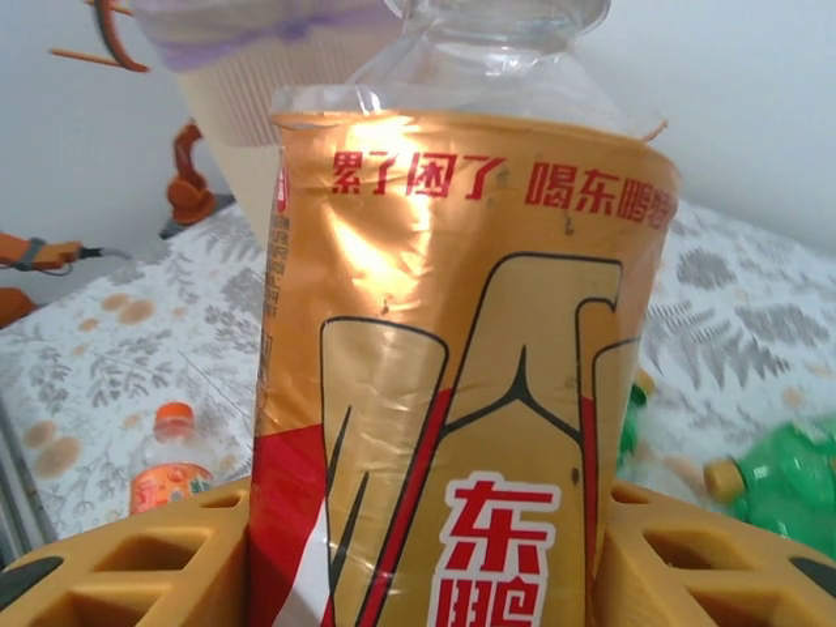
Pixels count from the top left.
(1) Would the yellow cap at (724,480) make it through a 5 cm-wide passage?
A. Yes
B. No
Solution: A
(2) From this vantage point, how far off is the yellow cap at (724,480)?
A. 241.5 cm
B. 67.1 cm
C. 35.3 cm
D. 127.3 cm
Solution: C
